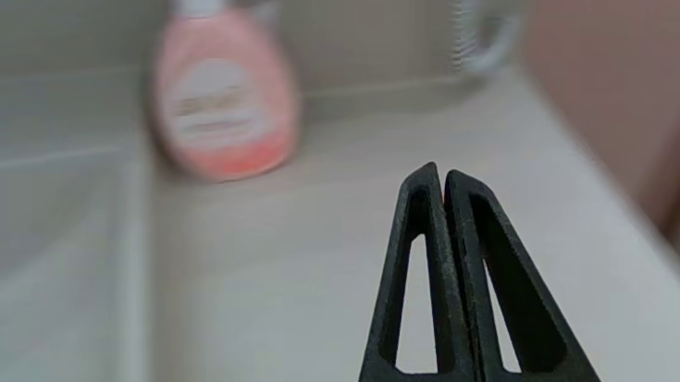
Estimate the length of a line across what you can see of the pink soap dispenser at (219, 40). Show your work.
True span ~ 8.3 cm
Edge pixels: (160, 40), (278, 40)
Apparent span = 278 - 160 = 118 px
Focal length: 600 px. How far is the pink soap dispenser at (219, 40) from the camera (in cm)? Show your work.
Depth = focal length * true span / apparent span = 600 * 8.3 / 118 = 42.2 cm
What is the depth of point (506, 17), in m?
0.56
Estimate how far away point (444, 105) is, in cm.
58.1
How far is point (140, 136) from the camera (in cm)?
45.5
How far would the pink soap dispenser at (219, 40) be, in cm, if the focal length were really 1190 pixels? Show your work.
Depth = focal length * true span / apparent span = 1190 * 8.3 / 118 = 83.7 cm
